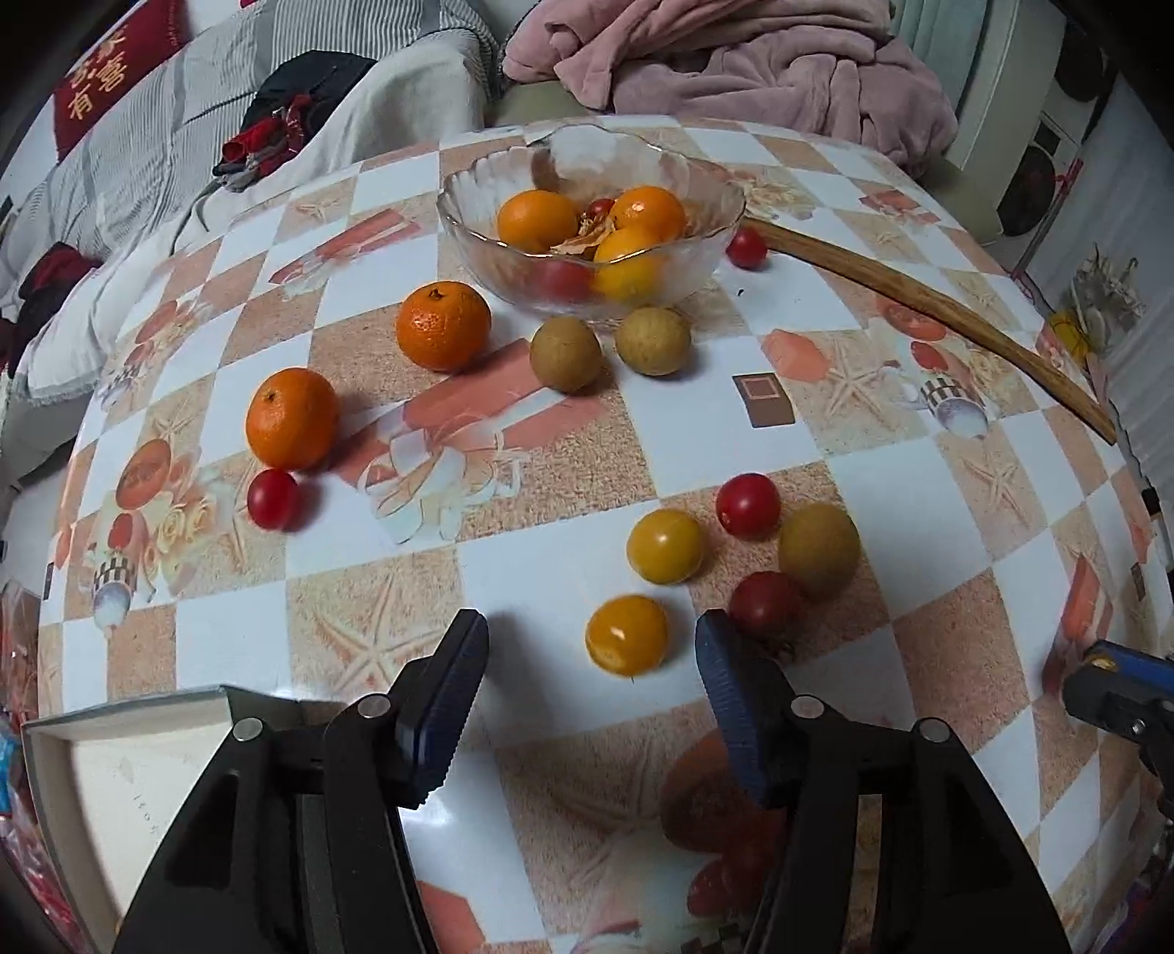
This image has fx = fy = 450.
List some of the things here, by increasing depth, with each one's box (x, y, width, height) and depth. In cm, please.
- yellow cherry tomato: [586, 594, 82, 83], 10.8 cm
- red cherry tomato: [728, 571, 75, 67], 11.1 cm
- brown round fruit: [778, 503, 83, 99], 11.3 cm
- yellow cherry tomato: [627, 508, 78, 77], 12.0 cm
- red cherry tomato: [715, 473, 66, 66], 12.6 cm
- red cherry tomato: [247, 469, 52, 62], 12.8 cm
- red cherry tomato: [537, 258, 57, 46], 14.1 cm
- yellow cherry tomato: [594, 226, 69, 79], 14.4 cm
- brown round fruit: [530, 316, 74, 77], 14.6 cm
- brown round fruit: [614, 307, 77, 69], 14.9 cm
- red cherry tomato: [726, 226, 42, 43], 18.9 cm
- wooden stick: [745, 217, 371, 228], 19.3 cm
- clear glass bowl: [437, 124, 308, 203], 19.4 cm

